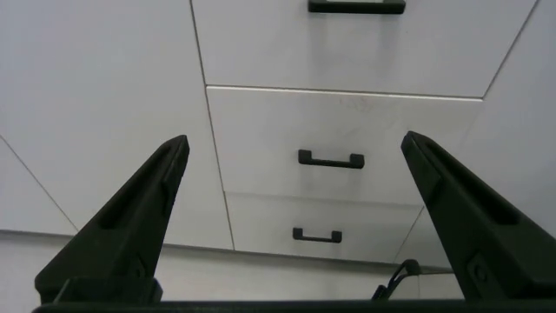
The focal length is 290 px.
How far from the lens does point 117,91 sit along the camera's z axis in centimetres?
41.1

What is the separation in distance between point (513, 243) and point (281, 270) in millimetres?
672

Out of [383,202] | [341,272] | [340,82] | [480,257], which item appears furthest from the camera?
[341,272]

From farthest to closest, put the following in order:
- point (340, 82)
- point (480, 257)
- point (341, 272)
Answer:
point (341, 272) → point (340, 82) → point (480, 257)

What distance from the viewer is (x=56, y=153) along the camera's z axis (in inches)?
19.72

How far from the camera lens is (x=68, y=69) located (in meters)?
0.396

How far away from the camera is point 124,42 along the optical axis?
0.365 meters

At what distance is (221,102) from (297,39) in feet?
0.453

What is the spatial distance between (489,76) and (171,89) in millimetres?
420

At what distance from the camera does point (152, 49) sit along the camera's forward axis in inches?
14.50

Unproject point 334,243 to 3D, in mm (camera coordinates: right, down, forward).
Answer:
(117, 166, 589)

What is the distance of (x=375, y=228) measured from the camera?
0.570m

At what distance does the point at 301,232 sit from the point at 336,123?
26.7cm

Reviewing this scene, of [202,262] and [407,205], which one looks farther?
[202,262]

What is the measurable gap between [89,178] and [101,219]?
546 mm

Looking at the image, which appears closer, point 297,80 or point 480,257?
point 480,257

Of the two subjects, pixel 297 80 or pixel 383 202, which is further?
pixel 383 202

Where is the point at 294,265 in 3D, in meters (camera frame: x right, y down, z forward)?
(0.041, 0.255, 0.707)

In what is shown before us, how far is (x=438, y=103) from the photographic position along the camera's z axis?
38.4 centimetres

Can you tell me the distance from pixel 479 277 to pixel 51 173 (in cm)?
66.3

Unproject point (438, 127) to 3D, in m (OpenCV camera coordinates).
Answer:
(0.231, -0.051, 0.407)

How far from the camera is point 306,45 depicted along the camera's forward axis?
1.149 feet

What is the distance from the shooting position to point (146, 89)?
0.405 m
